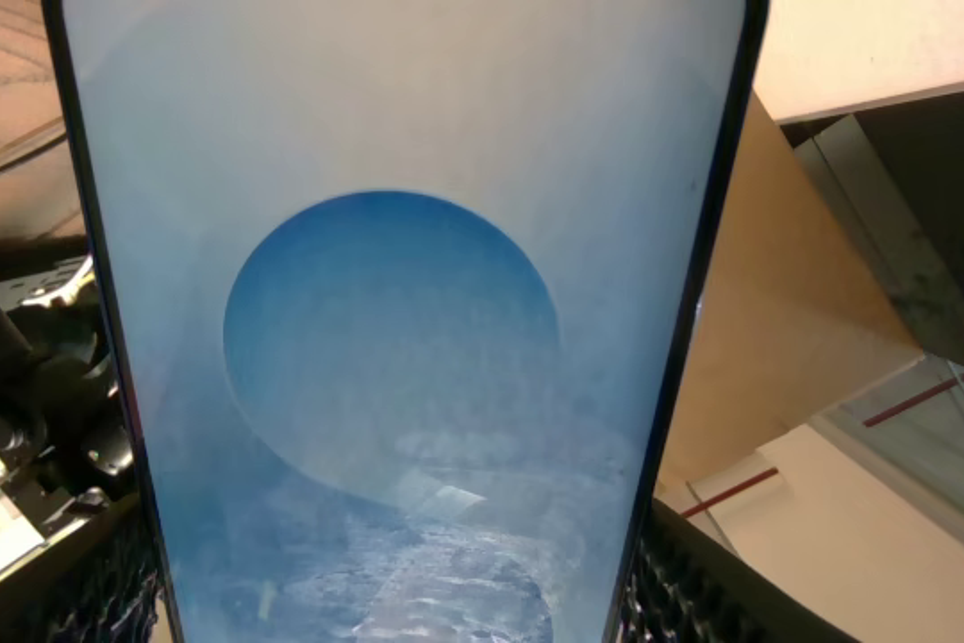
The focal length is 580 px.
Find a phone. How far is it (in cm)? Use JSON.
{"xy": [404, 181], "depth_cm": 7.1}
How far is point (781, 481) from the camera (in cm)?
272.2
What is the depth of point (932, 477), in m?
2.250
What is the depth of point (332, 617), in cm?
9.6
